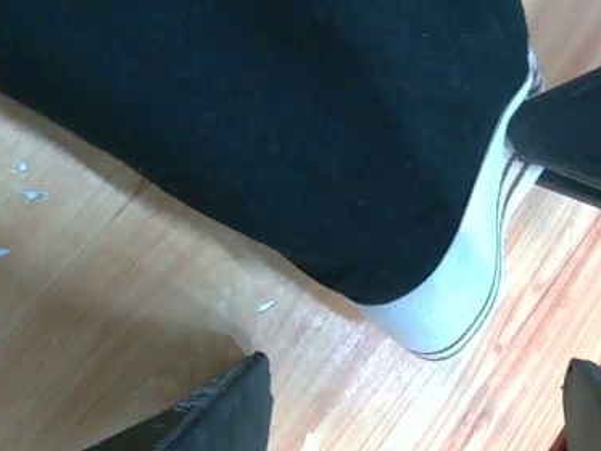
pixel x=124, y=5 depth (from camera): 4.3 in
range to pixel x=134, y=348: 5.3 in
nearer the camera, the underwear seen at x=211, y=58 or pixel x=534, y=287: the underwear seen at x=211, y=58
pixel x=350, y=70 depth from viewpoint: 5.2 in
